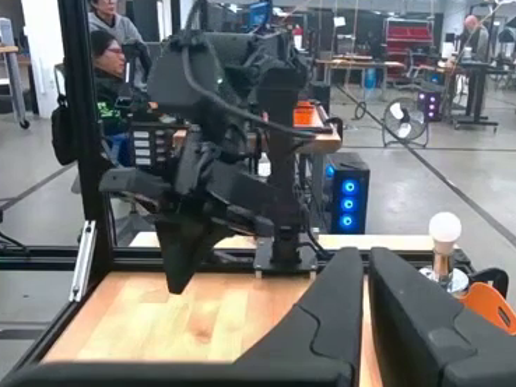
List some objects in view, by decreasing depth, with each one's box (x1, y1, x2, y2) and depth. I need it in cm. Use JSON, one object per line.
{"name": "black computer tower", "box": [418, 91, 442, 122], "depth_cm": 553.9}
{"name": "black fan", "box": [382, 98, 428, 147], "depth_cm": 546.1}
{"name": "black office chair", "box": [396, 50, 443, 92], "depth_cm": 540.6}
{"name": "black computer tower", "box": [322, 152, 369, 235], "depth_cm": 317.6}
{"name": "white light bulb", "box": [429, 212, 461, 254], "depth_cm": 81.8}

